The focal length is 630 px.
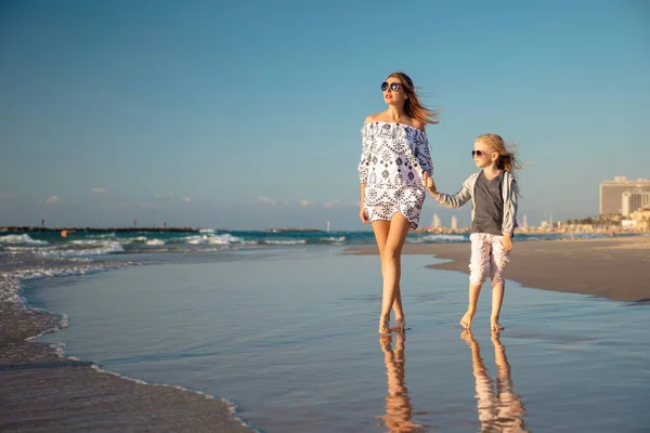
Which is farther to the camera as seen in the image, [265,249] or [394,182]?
[265,249]

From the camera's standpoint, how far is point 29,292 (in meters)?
9.16

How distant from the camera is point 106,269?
1509 centimetres

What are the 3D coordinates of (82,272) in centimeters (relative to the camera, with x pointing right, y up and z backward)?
(-528, -122, -1378)

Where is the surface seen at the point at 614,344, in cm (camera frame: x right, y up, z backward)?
(200, -89, -436)

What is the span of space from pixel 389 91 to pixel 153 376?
10.3ft

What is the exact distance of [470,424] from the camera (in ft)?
8.63

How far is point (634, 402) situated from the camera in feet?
9.54

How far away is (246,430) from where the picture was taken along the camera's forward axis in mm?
2623

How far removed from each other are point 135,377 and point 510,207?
3.31 m

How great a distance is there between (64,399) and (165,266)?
13.3m

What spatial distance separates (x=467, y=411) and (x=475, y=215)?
2964 mm

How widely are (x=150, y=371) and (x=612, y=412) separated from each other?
8.39 feet

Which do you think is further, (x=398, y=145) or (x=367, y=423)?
(x=398, y=145)

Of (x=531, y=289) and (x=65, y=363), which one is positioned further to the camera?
(x=531, y=289)

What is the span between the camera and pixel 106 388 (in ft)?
11.1

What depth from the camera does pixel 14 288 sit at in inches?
378

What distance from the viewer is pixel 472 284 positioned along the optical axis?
215 inches

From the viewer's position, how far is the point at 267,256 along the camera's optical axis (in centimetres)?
2270

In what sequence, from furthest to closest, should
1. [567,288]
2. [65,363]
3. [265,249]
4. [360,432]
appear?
[265,249]
[567,288]
[65,363]
[360,432]

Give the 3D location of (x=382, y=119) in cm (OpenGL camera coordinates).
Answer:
(51, 86, -561)

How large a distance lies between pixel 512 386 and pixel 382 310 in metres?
2.04

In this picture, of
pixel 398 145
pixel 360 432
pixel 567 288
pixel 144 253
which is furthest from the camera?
pixel 144 253
